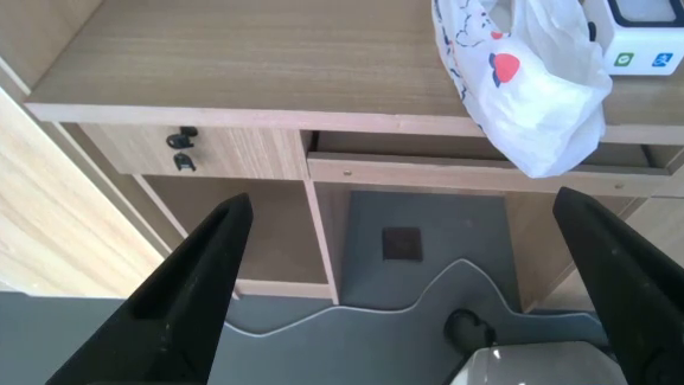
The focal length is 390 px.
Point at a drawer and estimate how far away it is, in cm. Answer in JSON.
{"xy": [235, 152], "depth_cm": 49.7}
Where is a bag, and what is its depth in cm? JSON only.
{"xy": [522, 61], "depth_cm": 31.5}
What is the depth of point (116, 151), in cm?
50.6
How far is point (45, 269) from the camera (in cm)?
81.0
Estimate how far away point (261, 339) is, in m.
0.948
